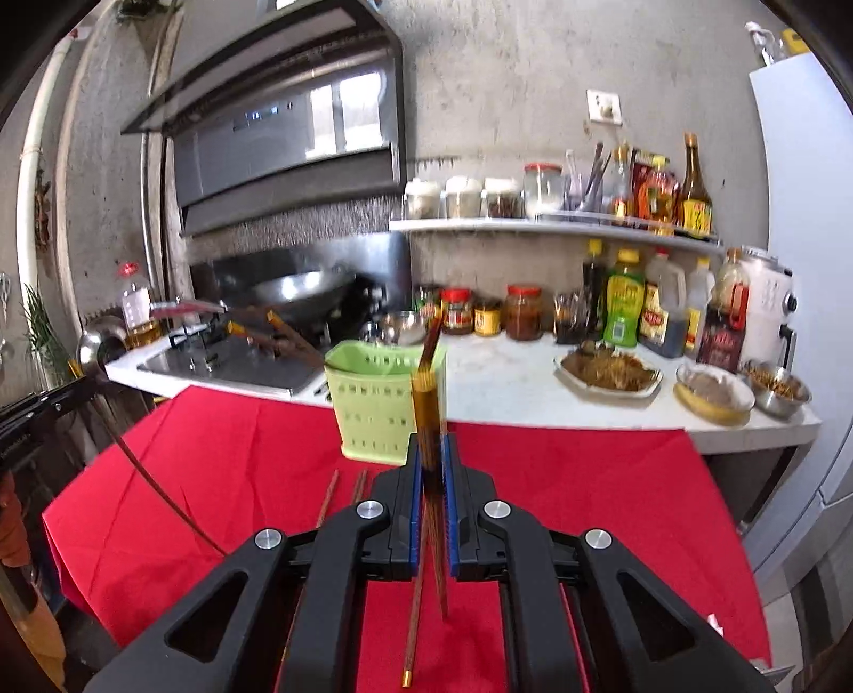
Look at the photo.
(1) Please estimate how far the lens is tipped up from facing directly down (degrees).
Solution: 68
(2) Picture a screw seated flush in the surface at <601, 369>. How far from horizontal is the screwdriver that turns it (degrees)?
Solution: 83
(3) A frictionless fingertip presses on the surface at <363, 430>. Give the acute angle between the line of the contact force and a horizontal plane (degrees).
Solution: 2
